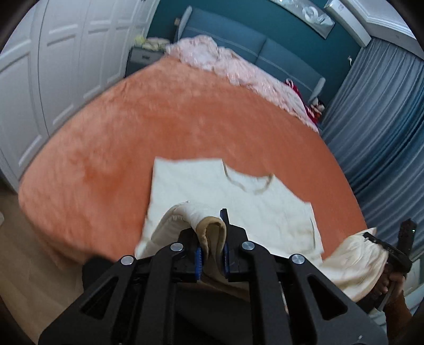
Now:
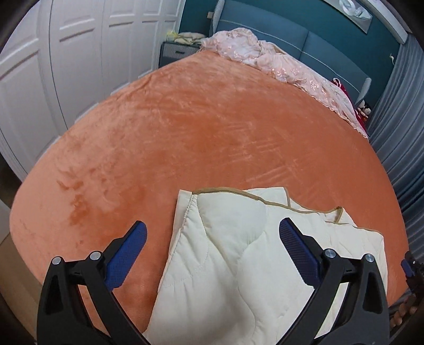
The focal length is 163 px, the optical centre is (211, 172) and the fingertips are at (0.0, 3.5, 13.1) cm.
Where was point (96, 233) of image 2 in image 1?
[102, 187]
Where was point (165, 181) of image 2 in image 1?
[144, 156]
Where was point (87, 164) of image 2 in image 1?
[89, 147]
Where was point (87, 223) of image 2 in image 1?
[95, 182]
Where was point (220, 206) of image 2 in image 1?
[179, 169]
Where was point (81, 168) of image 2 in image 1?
[86, 149]
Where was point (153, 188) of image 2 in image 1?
[137, 160]
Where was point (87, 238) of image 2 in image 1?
[96, 190]
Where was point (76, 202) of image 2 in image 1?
[86, 170]
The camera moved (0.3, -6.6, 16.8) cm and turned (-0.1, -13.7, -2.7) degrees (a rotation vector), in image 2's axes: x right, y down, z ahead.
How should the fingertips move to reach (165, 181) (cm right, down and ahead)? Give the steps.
In image 1: (144, 156)
Lens distortion: too large to triangulate
Estimated depth ≈ 27.4 cm
Right of the camera ≈ -8.0 cm
Down from the camera ≈ 1.6 cm
Offset = (right, down, depth) − fingertips = (-8.0, 1.6, 27.4) − (0.0, 3.5, 13.1) = (-8.0, -1.9, 14.3) cm
Between the fingers? no
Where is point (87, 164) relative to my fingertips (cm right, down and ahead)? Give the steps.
In image 1: (89, 147)
Lens distortion: too large to triangulate
Estimated depth ≈ 24.1 cm
Right of the camera ≈ -23.5 cm
Down from the camera ≈ -1.4 cm
Offset = (right, down, depth) − fingertips = (-23.5, -1.4, 24.1) − (0.0, 3.5, 13.1) = (-23.5, -4.9, 11.0) cm
Between the fingers? no
